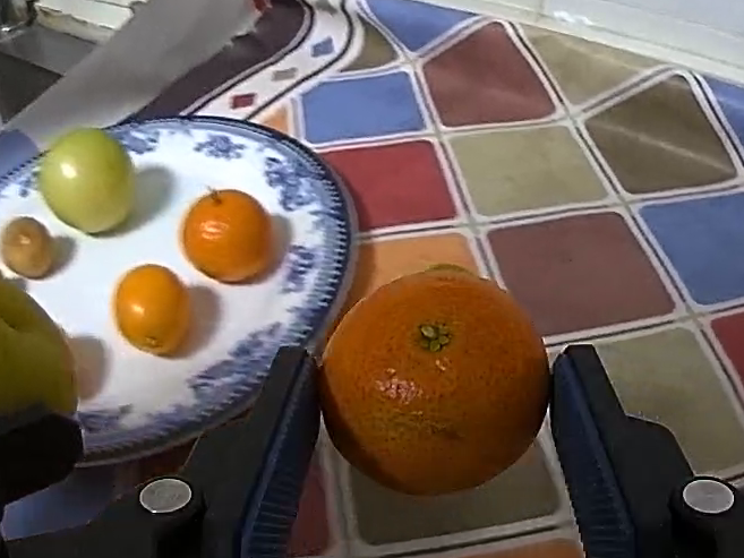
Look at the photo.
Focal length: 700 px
I'm about to grab the orange at column 434, row 379. How wide is it (cm)? Answer in a sentence. -> The true width of the orange at column 434, row 379 is 4.0 cm.
How far is the plate at column 138, row 400 located from the orange at column 434, row 379 (cm)? Answer in a sentence. -> The direct distance between the plate at column 138, row 400 and the orange at column 434, row 379 works out to 17.8 cm.
What is the depth value of the plate at column 138, row 400 (cm)? Answer in a sentence. -> Relative to the camera, the plate at column 138, row 400 sits at a depth of 23.8 cm.
